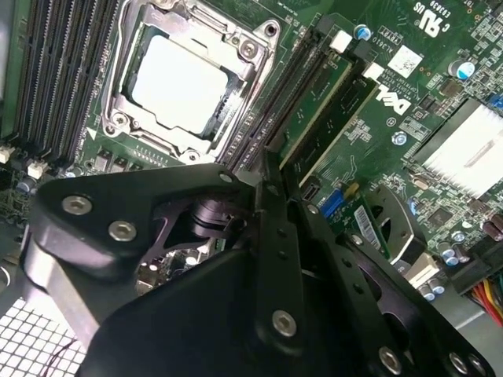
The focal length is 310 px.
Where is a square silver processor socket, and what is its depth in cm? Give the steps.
Pixel: (191, 70)
Endpoints: (113, 63), (255, 97)
Apparent span = √((255 − 113)² + (97 − 63)²) = 146 px
True span ≈ 7.8 cm
Distance = focal length × true span / apparent span = 310 × 7.8 / 146 = 16.6 cm
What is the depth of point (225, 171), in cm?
12.1
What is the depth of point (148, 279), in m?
0.239
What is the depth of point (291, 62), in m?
0.160
